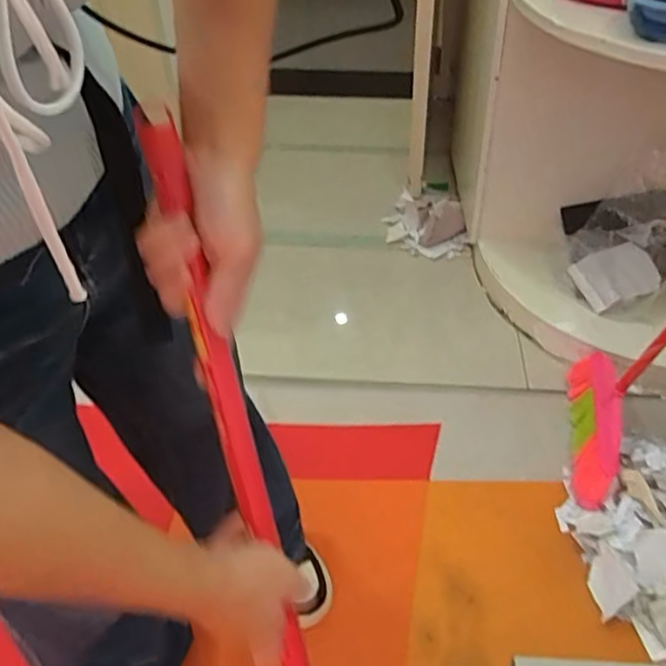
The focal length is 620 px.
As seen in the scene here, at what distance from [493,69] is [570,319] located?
0.57m

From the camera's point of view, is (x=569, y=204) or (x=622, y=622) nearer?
(x=622, y=622)

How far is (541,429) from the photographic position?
4.096 ft

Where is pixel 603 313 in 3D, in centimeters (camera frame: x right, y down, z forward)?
(59.3, -4.4, 132.2)

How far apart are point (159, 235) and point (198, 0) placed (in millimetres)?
144

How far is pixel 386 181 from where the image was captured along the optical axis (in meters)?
1.81

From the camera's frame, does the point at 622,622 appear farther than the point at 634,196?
No

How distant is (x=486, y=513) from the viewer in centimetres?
112.7

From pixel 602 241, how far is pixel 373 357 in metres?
0.62

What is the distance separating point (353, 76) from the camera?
179.3 cm

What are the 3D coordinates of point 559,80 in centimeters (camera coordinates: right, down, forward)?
(51.7, -57.7, 135.1)

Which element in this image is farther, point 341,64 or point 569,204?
point 341,64

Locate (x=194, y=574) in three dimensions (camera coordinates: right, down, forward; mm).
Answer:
(-80, 140, 378)

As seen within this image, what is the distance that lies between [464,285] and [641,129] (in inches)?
21.86

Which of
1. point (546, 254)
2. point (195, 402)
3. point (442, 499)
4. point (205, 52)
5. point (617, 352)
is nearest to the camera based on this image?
point (205, 52)

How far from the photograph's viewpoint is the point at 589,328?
4.355ft

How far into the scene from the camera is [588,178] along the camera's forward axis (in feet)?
4.65

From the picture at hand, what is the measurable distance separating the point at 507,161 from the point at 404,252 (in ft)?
1.29

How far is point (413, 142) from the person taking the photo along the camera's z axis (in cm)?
175.4

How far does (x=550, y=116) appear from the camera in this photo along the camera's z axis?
1.41 metres

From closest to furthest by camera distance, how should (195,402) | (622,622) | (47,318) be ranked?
(47,318), (195,402), (622,622)

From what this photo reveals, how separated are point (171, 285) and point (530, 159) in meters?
1.27

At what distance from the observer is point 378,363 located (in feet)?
5.18
